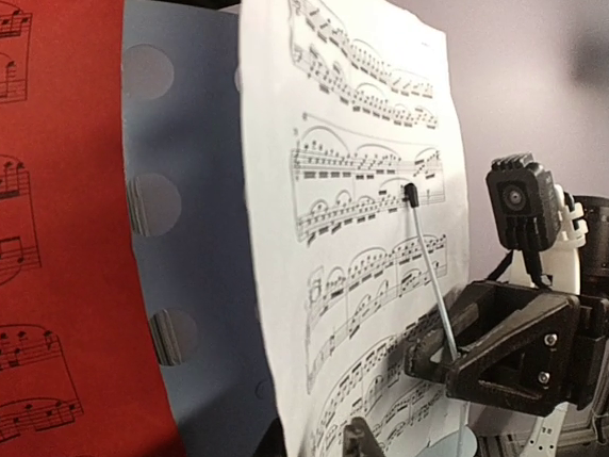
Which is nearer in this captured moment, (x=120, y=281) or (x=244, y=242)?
(x=120, y=281)

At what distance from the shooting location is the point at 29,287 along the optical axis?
0.08 meters

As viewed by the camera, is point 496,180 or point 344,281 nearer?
point 344,281

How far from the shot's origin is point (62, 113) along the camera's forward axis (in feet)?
0.27

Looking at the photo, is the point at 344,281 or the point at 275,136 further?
the point at 344,281

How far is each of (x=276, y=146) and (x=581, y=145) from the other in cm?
59.5

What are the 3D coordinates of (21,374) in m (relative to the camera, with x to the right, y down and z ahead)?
(-0.080, 0.039, 0.073)

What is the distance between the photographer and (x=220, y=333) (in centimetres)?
12.1

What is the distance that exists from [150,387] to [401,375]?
0.13 m

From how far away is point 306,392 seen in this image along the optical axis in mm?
96

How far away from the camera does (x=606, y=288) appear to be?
209 mm

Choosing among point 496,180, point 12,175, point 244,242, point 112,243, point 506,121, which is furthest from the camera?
point 506,121

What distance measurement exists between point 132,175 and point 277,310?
60 millimetres

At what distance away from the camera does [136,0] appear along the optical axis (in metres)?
0.10

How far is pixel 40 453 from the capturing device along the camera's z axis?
0.07m

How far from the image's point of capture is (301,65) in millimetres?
102

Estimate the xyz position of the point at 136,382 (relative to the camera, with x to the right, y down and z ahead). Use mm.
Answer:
(-53, 48, 97)

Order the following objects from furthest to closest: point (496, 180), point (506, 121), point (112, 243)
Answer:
point (506, 121) > point (496, 180) > point (112, 243)

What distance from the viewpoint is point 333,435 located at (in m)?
0.12

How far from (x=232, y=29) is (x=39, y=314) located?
116 mm

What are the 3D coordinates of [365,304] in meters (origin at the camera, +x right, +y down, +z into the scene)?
(0.025, 0.031, 0.143)
